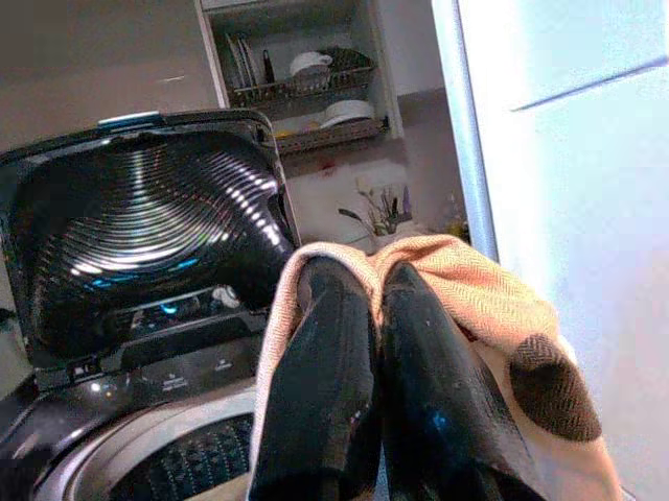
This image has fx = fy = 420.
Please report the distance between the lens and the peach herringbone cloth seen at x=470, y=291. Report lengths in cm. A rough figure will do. approx. 10 cm
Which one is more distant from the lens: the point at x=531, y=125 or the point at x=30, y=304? the point at x=30, y=304
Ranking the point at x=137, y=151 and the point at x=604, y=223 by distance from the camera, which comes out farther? the point at x=137, y=151
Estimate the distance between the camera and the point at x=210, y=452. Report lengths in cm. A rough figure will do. approx. 81 cm
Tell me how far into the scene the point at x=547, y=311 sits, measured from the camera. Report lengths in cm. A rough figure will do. approx. 9 cm
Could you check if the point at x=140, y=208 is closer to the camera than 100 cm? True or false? true
